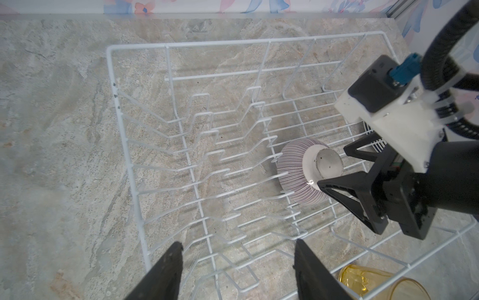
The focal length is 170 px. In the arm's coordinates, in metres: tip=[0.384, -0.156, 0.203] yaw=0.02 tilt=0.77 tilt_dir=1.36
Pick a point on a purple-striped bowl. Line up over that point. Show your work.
Purple-striped bowl: pixel (298, 169)
Spot straight below the gripper: (208, 221)
Offset right in the picture ≈ 0.133 m
Offset up in the picture ≈ 0.073 m
Picture right, in the arm's axes = (cos(yaw), sin(yaw)) = (cos(0.02), sin(0.02)) = (1.000, 0.020)
Picture up, in the arm's axes = (-sin(yaw), cos(yaw)) = (-0.020, 1.000)
Move = offset right * picture right + offset up * picture up = 0.133 * (1.000, 0.020) + 0.073 * (-0.020, 1.000) = (0.132, 0.076) m
Goal = tip + move = (0.384, -0.156) + (0.132, 0.076) = (0.516, -0.080) m
Distance to move = sqrt(0.132^2 + 0.076^2) = 0.152 m
Lined up already (within 0.02 m)? 0.152 >= 0.02, so no
